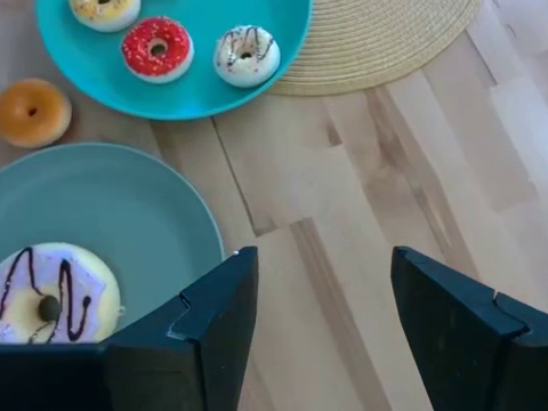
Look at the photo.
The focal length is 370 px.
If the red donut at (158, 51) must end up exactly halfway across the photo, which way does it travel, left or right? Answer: Right
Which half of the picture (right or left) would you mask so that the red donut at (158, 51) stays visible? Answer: Right
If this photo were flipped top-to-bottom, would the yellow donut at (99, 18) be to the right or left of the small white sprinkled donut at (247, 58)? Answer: Left
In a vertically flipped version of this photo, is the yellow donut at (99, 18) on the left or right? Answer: Left
